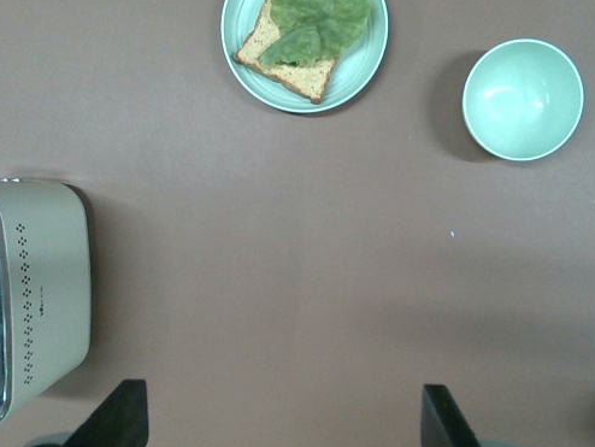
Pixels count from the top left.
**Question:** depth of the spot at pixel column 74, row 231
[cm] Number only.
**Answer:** 57.8

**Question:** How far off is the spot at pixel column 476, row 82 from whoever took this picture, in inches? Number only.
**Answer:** 21.4

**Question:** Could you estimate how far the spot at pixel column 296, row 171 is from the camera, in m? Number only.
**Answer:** 0.597

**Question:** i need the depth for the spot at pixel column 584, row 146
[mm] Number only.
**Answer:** 567

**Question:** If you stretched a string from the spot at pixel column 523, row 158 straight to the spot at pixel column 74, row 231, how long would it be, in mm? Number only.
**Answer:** 542

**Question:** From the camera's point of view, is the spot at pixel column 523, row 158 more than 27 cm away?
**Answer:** yep

